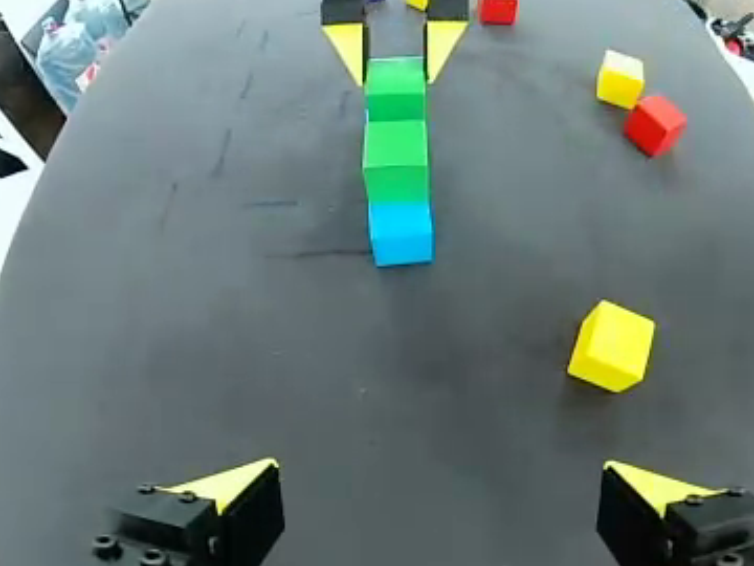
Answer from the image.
Who's farther from the camera here, the green cube near x=398, y=141 or the red cube near x=654, y=128?
Answer: The red cube, it's more distant.
What's the camera's distance to the blue cube near x=398, y=225, in inches?
Answer: Roughly 8.4 in from the viewpoint.
Let's figure out how wide the blue cube near x=398, y=225 is. (in inches)
Answer: It measures about 1.2 in.
How wide does the hand have to open to take the green cube near x=398, y=141, in inches?
Answer: I'd estimate 1.1 in.
